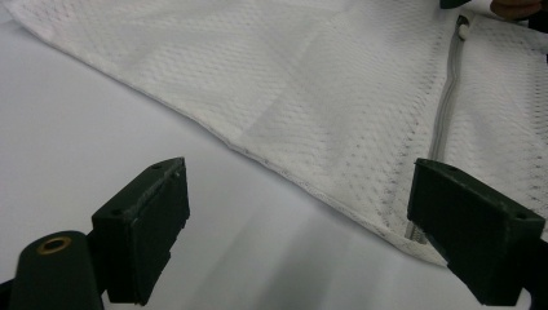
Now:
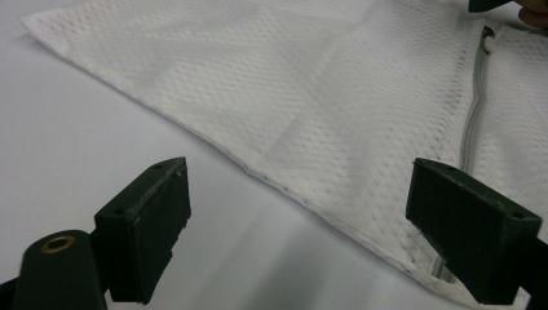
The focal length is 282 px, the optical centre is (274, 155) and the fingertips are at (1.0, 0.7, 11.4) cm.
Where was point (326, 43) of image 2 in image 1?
[306, 29]
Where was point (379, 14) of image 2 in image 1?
[359, 4]
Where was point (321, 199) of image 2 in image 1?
[300, 170]
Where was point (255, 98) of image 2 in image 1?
[238, 80]
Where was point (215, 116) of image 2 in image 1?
[199, 96]
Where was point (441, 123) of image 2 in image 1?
[416, 100]
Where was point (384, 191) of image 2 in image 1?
[360, 162]
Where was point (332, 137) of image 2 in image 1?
[312, 114]
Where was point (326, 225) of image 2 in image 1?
[305, 194]
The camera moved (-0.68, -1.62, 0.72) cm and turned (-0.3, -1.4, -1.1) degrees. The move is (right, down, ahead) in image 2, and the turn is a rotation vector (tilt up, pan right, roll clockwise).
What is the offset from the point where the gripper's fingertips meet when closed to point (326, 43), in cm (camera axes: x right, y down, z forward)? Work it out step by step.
In image 1: (306, 29)
Lens distortion: small
With the camera's turn undone = (306, 29) rotated by (0.3, 1.4, 1.1) degrees = (316, 28)
Disparity in y = 28 - 43 = -15 px
Pixels from centre = 28 - 155 = -127 px
Depth = (focal length × move down - pixels from centre × move ahead) / disparity = (282 × (-1.62) - (-127) × 0.72) / (-15) = (-456.84 - (-91.44)) / (-15) = -365.4 / (-15) = 24.4 cm
Right of the camera = (x - centre x) × depth / focal length = (326 - 274) × 24.4 / 282 = 4.5 cm
Down from the camera = (y - centre y) × depth / focal length = (43 - 155) × 24.4 / 282 = -9.7 cm
From the fingertips = (right, down, depth) - fingertips = (4.5, -9.7, 24.4) - (1.0, 0.7, 11.4) = (3.5, -10.4, 13.0) cm
Is that point where the fingertips would close? no
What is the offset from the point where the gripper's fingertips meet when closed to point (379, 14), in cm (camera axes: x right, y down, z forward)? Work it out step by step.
In image 1: (359, 4)
Lens distortion: small, but the shift is too small to rely on once the turn is undone
Depth by eye ≈ 28.2 cm
Right of the camera = (x - centre x) × depth / focal length = (379 - 274) × 28.2 / 282 = 10.5 cm
Down from the camera = (y - centre y) × depth / focal length = (14 - 155) × 28.2 / 282 = -14.1 cm
From the fingertips = (right, down, depth) - fingertips = (10.5, -14.1, 28.2) - (1.0, 0.7, 11.4) = (9.5, -14.8, 16.8) cm
Is that point where the fingertips would close? no
